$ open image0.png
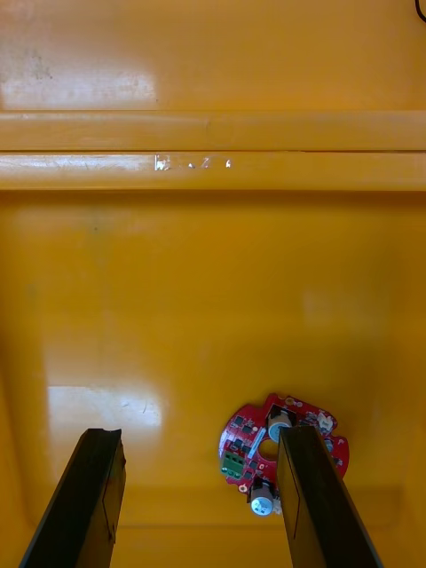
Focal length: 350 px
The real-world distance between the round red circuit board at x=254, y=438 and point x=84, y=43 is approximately 27.0 centimeters.
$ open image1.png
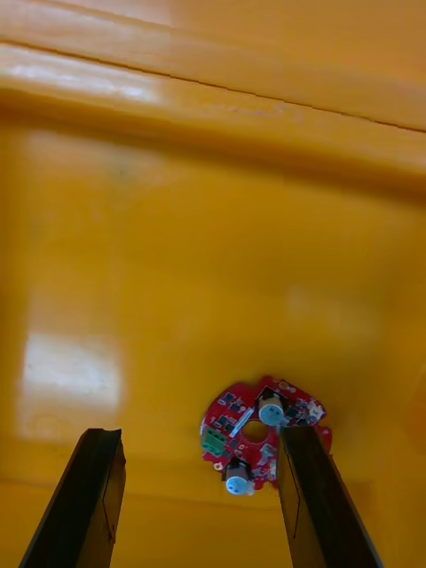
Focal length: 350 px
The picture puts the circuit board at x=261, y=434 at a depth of 25.1 centimeters.
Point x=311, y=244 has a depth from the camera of 21.2 centimeters.
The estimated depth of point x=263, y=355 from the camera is 23.6 centimeters.
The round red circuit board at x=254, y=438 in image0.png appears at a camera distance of 24.9 centimeters.
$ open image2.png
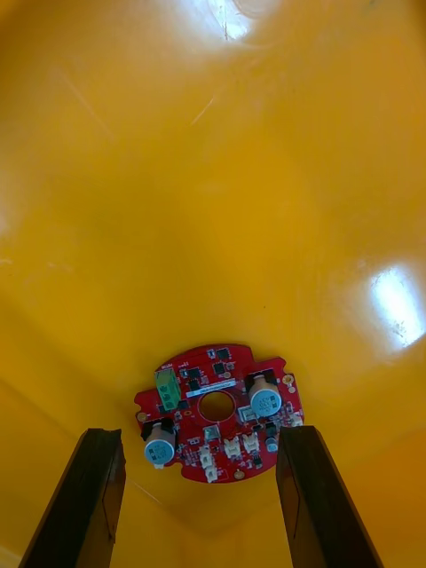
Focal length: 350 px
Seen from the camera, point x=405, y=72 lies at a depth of 13.8 centimeters.
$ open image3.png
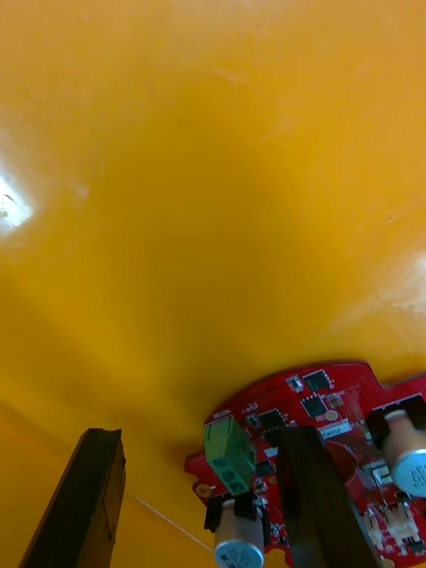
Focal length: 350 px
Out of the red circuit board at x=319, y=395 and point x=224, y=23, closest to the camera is point x=224, y=23.
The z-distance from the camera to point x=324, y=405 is 10.1 centimeters.
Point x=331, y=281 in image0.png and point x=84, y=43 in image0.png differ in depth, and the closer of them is point x=84, y=43 in image0.png.
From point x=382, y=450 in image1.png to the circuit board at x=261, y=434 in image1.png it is 9.9 centimeters.
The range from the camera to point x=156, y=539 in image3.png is 13.8 centimeters.
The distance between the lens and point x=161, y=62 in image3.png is 6.6 centimeters.
